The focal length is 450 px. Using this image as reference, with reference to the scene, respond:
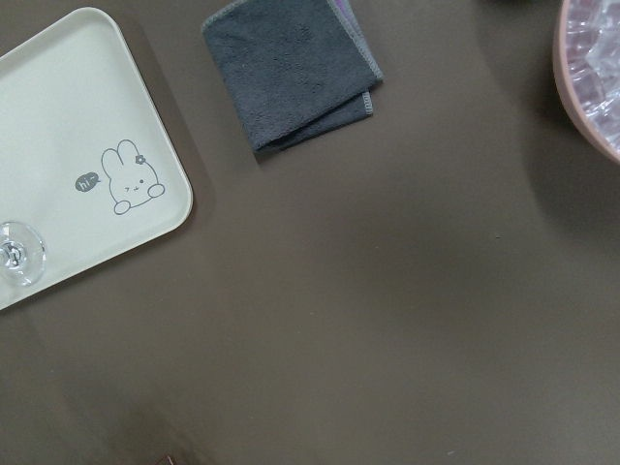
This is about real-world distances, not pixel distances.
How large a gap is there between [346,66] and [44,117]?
0.304 metres

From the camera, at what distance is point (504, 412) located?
0.400 meters

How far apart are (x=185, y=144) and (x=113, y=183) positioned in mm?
85

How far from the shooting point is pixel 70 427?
0.492 meters

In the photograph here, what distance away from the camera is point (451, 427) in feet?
1.348

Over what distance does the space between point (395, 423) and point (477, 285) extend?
0.152 meters

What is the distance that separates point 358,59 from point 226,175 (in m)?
0.157

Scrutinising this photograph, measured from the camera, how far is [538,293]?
0.381 metres

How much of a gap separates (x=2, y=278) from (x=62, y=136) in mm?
171

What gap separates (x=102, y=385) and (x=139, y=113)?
0.286 metres

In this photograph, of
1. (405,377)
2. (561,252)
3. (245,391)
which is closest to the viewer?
(561,252)

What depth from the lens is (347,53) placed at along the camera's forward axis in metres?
0.372

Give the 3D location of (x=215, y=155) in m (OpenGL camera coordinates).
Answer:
(-0.089, 0.070, -0.418)

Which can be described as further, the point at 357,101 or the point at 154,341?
the point at 154,341

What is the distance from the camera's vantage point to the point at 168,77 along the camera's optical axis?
0.416m

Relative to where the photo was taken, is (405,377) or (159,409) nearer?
(405,377)

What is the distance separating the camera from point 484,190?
37.8 cm

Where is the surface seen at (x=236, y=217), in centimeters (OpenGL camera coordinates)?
(-7.0, 1.3, -42.2)

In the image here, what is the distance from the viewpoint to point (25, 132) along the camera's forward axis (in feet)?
1.475

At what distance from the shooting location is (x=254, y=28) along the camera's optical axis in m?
0.384

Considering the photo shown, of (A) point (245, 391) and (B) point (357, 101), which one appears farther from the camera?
(A) point (245, 391)

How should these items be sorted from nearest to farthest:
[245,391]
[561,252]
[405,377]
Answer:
[561,252] < [405,377] < [245,391]

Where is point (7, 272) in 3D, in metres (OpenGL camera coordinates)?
(-0.323, -0.044, -0.474)
